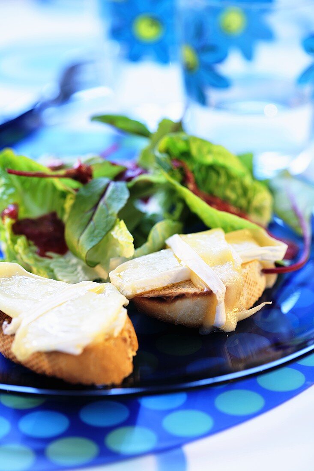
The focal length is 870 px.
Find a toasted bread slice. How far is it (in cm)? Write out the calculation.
Location: (198, 298)
Opposite edges: (139, 310), (265, 283)
Size in pixels = sqrt((265 - 139)**2 + (310 - 283)**2) = 129 px
Actual size ~ 5.2 cm
Distance from the camera = focal length * actual size / size in pixels = 870 * 5.2 / 129 = 35.1 cm
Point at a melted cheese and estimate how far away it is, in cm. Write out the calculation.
Location: (202, 268)
Opposite edges: (111, 278), (283, 255)
Size in pixels = sqrt((283 - 111)**2 + (278 - 255)**2) = 174 px
Actual size ~ 7.2 cm
Distance from the camera = focal length * actual size / size in pixels = 870 * 7.2 / 174 = 36.0 cm
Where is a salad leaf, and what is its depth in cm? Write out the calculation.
Location: (220, 174)
Opposite edges: (166, 135), (271, 212)
Size in pixels = sqrt((271 - 166)**2 + (212 - 135)**2) = 130 px
Actual size ~ 6.7 cm
Distance from the camera = focal length * actual size / size in pixels = 870 * 6.7 / 130 = 44.8 cm
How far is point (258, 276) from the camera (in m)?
0.382
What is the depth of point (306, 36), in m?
0.507
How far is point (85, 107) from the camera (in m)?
0.654
